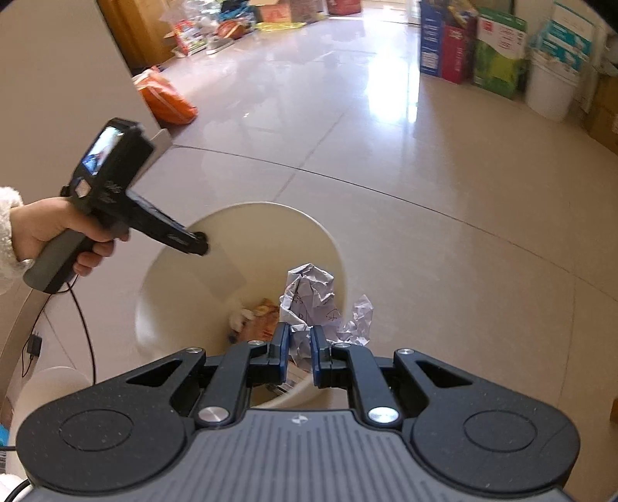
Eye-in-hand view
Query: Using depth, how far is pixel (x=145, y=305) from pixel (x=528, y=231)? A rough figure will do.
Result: 783 millimeters
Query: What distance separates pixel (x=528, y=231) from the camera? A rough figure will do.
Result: 540 millimeters
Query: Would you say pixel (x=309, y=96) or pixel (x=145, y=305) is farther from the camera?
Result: pixel (x=309, y=96)
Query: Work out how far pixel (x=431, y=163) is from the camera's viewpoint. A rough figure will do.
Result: 686 millimeters
